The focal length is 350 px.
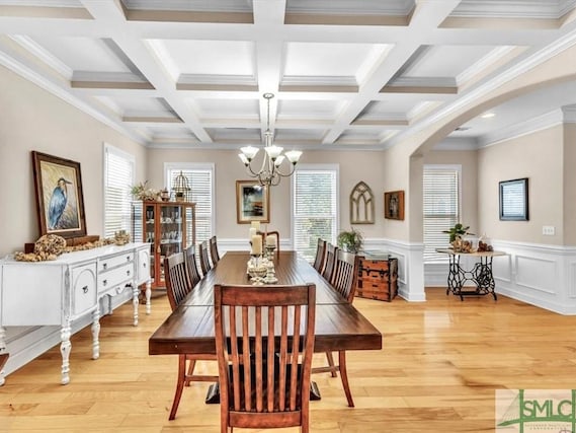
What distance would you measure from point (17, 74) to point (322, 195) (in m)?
4.67

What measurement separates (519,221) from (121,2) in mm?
5756

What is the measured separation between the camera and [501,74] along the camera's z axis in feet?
10.7

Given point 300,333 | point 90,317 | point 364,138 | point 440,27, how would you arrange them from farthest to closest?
point 364,138, point 90,317, point 440,27, point 300,333

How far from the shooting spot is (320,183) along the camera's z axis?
21.2 ft

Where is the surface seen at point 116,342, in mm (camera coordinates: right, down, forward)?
(-1752, 1284, 3542)

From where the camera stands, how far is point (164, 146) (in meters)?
6.19

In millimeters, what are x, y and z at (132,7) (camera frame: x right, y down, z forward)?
(-1020, -1363, 2267)

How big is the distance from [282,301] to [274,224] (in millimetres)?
5002

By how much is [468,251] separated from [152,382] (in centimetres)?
483

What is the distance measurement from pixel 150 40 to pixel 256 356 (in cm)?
253

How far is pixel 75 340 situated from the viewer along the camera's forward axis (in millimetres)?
3583

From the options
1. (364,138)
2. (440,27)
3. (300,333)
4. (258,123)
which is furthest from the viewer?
(364,138)

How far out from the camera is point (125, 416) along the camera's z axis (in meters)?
2.27

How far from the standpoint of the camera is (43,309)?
2584mm

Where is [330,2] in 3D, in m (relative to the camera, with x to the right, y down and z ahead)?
(0.28, -1.41, 2.34)

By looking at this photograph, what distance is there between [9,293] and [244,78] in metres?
2.74

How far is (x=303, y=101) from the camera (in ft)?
14.3

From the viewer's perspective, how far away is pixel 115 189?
4.88 m

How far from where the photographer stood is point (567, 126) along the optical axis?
4699mm

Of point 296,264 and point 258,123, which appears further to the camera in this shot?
point 258,123

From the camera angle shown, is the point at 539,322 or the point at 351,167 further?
the point at 351,167

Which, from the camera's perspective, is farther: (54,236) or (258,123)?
(258,123)
